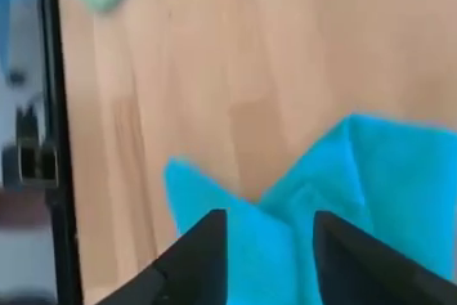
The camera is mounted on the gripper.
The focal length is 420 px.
| fingertips → the teal towel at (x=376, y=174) | 23.0 cm |
